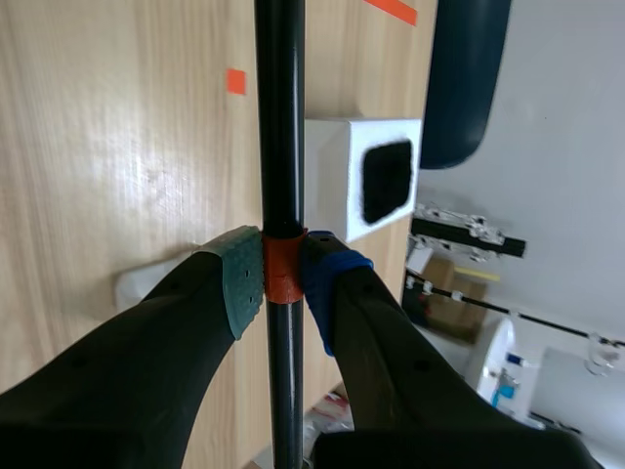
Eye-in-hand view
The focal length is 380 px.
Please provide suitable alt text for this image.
A two-fingered gripper grasps a black rod by its reddish-orange band above a light wooden surface.
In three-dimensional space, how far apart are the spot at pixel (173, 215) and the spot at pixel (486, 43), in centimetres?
56 cm
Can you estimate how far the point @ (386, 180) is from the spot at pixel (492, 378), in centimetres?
199 cm
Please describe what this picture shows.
A gripper with one green-tipped and one blue-tipped finger holds a glossy black rod at a reddish-orange band, above a light wooden surface with a white box bearing a black patch and, to the right, a blurred, cluttered floor area.
